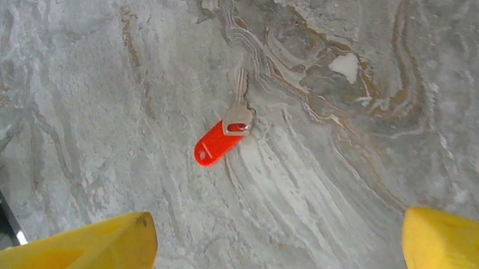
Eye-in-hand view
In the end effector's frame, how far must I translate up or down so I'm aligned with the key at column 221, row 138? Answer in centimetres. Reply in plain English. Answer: Shift 6.0 cm down.
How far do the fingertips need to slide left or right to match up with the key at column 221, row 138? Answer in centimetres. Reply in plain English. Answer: 4.0 cm to the left, roughly.
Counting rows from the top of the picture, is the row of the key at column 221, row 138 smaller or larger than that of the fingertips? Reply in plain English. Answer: The row number is smaller for the key at column 221, row 138.
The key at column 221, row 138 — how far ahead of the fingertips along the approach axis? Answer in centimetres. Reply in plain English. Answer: Roughly 14.4 cm ahead of the tips.
